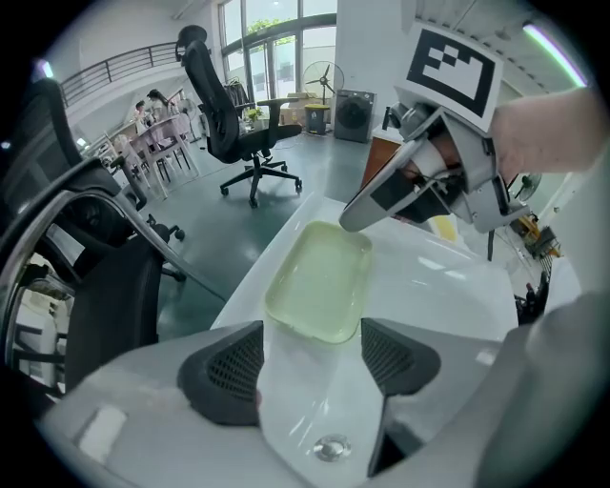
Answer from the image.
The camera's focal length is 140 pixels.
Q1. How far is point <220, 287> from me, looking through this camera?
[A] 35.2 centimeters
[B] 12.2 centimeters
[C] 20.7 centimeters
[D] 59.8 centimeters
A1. [D]

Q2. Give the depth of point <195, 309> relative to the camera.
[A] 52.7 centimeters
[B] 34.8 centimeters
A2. [A]

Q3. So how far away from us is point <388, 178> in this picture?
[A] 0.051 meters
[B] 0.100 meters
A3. [B]

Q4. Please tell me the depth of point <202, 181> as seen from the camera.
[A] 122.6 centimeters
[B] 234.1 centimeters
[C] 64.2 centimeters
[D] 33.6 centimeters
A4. [A]

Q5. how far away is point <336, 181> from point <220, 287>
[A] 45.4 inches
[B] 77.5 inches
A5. [A]

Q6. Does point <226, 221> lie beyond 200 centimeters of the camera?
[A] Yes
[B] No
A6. [B]

